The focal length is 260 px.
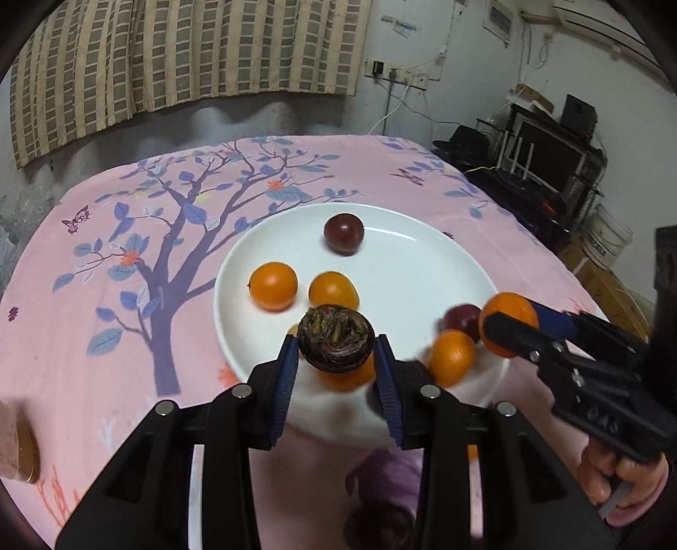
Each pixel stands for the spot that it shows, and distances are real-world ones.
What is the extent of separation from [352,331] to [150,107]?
868 millimetres

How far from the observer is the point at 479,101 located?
102.2 cm

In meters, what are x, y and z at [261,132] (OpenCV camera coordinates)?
(-0.285, -0.568, 0.873)

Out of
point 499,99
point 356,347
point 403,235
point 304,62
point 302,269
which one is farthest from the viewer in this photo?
point 499,99

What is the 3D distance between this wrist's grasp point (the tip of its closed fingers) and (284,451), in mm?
82

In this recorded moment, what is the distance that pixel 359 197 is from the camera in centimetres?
37.6

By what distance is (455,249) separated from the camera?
271 mm

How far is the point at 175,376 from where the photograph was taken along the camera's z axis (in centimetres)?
15.9

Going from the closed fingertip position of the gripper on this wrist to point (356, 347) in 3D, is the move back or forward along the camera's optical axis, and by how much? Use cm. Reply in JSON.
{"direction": "back", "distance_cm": 2.1}

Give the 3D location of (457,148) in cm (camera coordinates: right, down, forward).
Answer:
(57.5, -61.1, 101.4)

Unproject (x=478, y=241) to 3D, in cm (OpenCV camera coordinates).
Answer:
(20.6, -5.3, 33.2)

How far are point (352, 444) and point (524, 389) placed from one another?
0.594 ft

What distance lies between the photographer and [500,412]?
0.06m

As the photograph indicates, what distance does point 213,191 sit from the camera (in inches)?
13.27

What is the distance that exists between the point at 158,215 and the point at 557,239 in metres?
1.24

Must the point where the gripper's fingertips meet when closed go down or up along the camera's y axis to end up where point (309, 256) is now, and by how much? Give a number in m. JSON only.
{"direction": "up", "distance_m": 0.057}

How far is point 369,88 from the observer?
0.89 meters

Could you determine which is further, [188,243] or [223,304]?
[188,243]

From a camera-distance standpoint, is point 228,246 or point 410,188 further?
point 410,188

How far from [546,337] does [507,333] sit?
2.5cm

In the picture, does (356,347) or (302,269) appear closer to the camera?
(356,347)

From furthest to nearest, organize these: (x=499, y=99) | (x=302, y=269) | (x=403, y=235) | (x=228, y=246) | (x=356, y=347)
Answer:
(x=499, y=99)
(x=403, y=235)
(x=228, y=246)
(x=302, y=269)
(x=356, y=347)

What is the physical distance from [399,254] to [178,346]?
9.34 inches

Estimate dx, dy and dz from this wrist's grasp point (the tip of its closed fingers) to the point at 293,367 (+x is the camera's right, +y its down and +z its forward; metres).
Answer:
(-0.018, 0.004, -0.023)

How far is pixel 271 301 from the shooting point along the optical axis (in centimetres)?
19.6

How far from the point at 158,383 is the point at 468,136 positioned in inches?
52.45

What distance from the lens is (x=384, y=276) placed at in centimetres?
25.9
